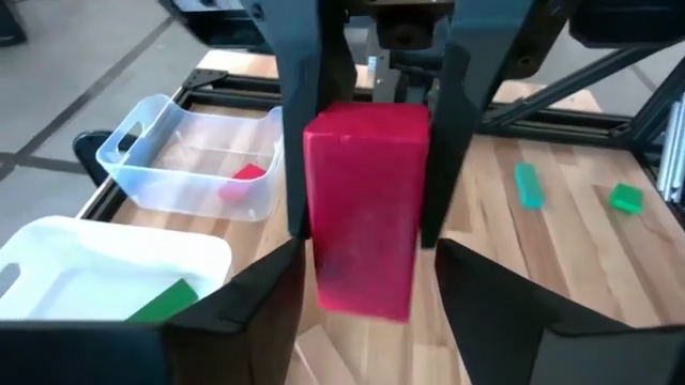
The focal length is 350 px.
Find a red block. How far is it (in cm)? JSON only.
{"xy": [365, 137], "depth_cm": 8.8}
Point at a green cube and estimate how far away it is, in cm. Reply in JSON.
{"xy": [626, 196], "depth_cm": 46.4}
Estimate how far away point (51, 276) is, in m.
0.34
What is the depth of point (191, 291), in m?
0.34
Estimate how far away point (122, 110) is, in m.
2.02
